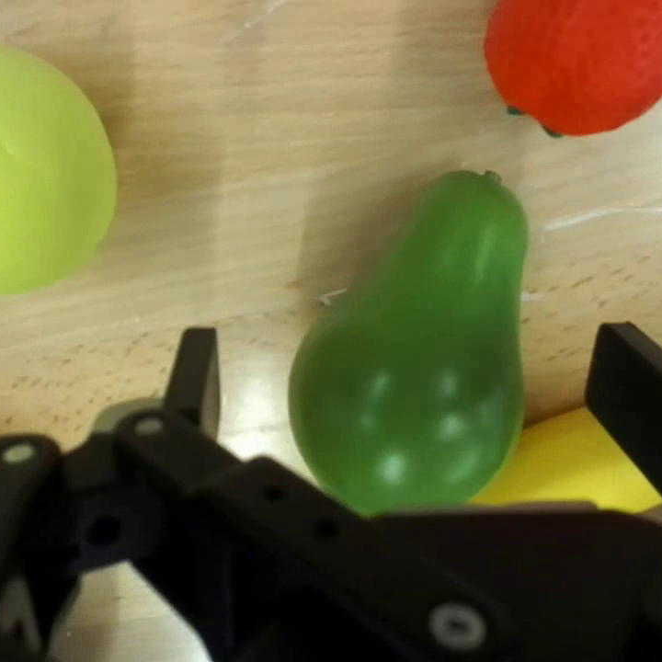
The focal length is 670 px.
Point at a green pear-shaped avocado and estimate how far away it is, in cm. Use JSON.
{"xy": [406, 370], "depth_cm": 15.0}
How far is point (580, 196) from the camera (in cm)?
19.7
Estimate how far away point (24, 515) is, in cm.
9.2
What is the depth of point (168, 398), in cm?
12.7
